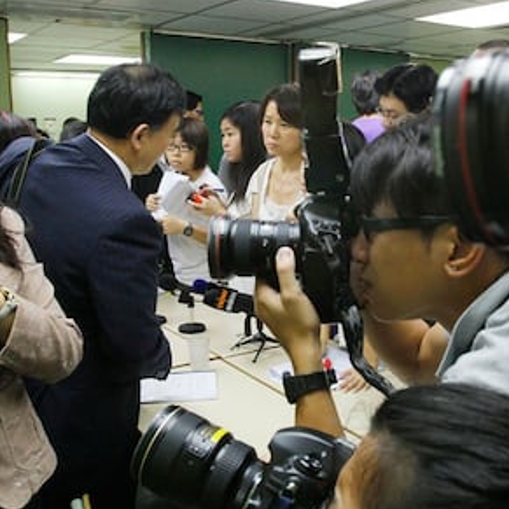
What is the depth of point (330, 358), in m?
2.148
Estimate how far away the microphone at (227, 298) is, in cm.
157.6
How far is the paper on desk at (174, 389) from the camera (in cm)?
205.5
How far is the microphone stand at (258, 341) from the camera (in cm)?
252.3
